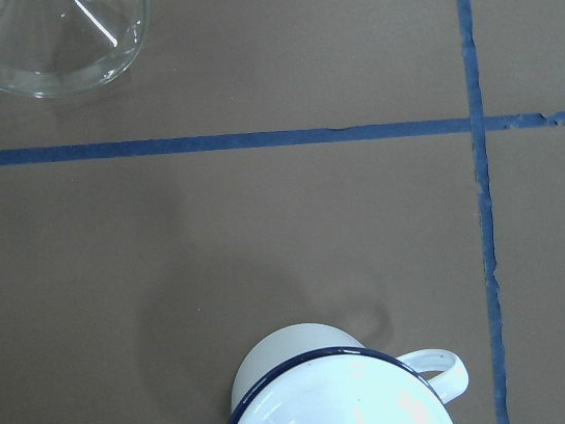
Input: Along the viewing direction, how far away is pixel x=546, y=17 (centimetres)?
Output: 34.4cm
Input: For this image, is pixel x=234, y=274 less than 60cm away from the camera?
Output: yes
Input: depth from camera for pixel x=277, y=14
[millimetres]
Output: 323mm
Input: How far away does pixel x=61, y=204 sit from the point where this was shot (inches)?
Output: 11.9in
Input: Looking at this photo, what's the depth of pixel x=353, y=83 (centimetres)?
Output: 32.7cm
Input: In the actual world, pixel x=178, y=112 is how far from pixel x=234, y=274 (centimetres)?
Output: 11.1cm
